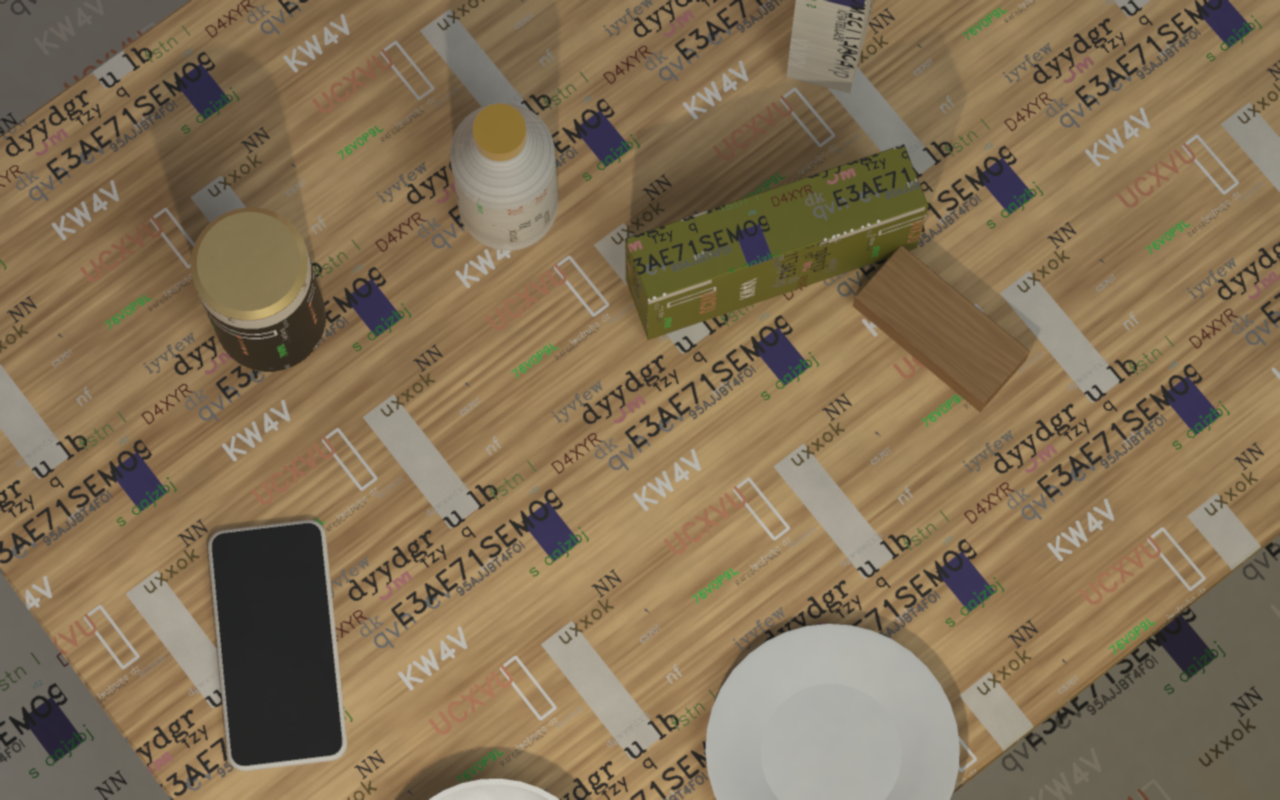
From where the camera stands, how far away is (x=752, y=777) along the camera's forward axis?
77.25 inches

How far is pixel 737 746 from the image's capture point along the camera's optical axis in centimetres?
196.3

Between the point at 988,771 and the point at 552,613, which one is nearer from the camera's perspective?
the point at 552,613

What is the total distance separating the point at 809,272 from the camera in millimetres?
2015

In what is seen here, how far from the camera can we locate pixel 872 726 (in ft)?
6.475

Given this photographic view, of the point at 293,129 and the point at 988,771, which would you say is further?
the point at 988,771

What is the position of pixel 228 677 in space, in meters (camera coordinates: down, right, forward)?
(0.160, -0.237, 1.976)

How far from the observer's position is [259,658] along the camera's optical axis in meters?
1.979

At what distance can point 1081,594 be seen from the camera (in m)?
1.997

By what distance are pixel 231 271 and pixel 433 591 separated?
0.745 ft

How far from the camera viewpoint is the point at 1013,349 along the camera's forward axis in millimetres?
2011

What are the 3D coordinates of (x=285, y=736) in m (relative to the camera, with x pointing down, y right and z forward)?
(0.193, -0.203, 1.968)

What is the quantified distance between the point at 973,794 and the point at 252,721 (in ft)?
3.259

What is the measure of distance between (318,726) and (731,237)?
0.367 meters

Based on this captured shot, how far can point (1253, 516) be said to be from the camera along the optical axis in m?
2.009

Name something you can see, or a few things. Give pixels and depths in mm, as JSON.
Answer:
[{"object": "bottle", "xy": [505, 176], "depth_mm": 1943}, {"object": "phone", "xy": [277, 645], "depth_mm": 1981}]

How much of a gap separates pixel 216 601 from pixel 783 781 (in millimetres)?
344
